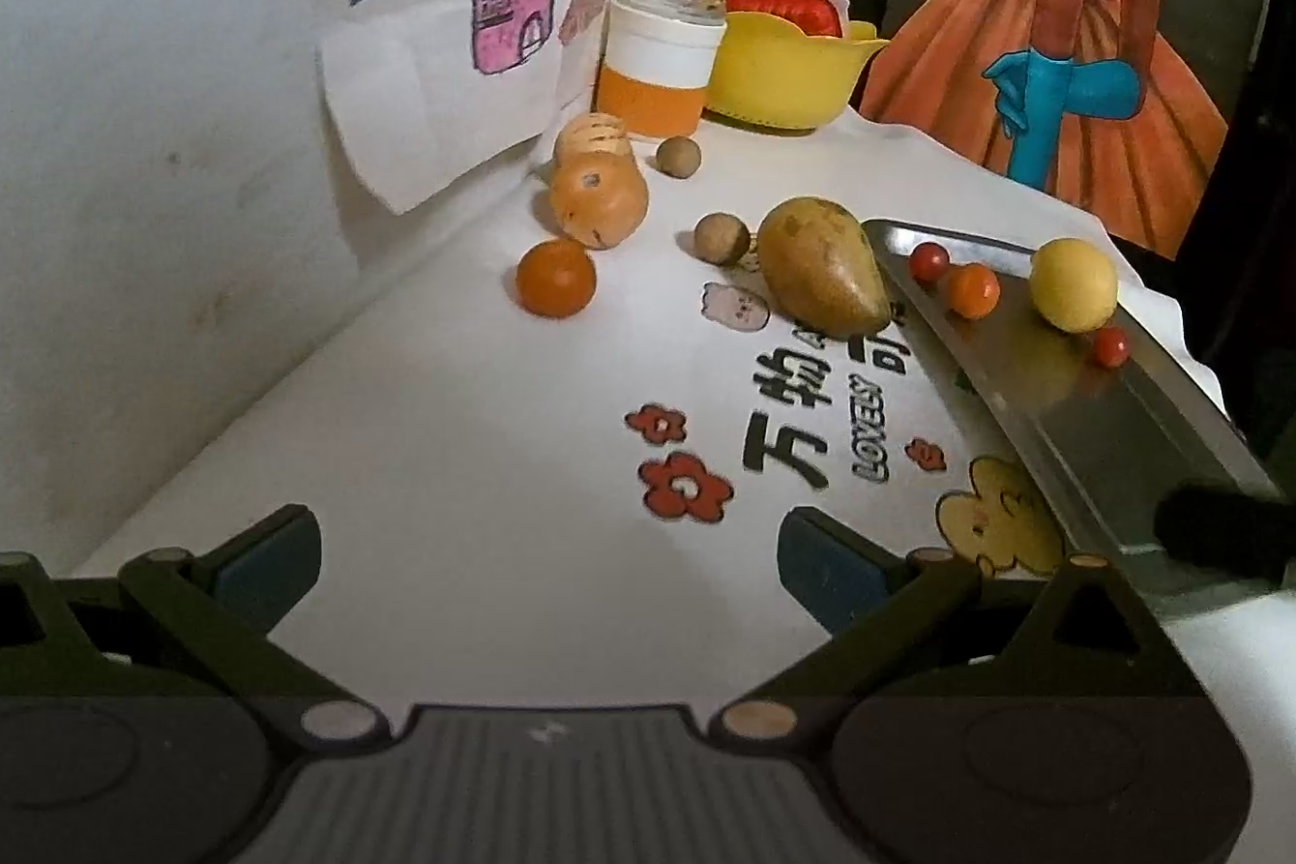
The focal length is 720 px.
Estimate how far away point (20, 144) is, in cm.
11.6
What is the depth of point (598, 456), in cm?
22.7
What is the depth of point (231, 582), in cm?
9.9
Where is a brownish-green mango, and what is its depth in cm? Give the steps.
Pixel: (822, 276)
Endpoints: (793, 197), (845, 339)
Apparent span = √((845 - 793)² + (339 - 197)²) = 151 px
Physical span ≈ 6.7 cm
Depth = focal length × physical span / apparent span = 720 × 6.7 / 151 = 31.9 cm
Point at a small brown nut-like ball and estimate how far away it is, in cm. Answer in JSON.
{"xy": [721, 237], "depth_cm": 34.3}
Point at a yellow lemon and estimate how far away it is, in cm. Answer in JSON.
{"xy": [1074, 283], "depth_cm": 32.8}
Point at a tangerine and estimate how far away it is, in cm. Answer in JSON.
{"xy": [555, 276], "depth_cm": 28.0}
